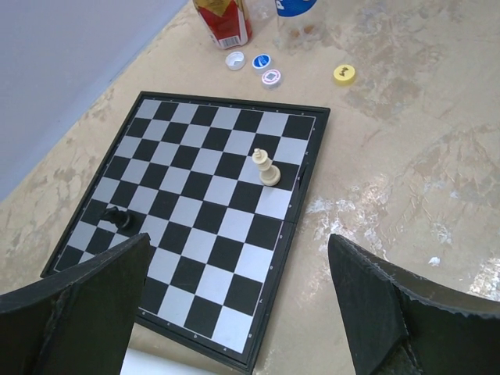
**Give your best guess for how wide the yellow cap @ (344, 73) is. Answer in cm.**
Close to 2.9 centimeters.

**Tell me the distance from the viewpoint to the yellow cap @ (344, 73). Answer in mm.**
417 millimeters from the camera.

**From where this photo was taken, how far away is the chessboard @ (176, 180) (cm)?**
The camera is 40.8 centimeters from the chessboard @ (176, 180).

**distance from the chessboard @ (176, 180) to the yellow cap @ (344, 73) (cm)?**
roughly 27.2 centimeters

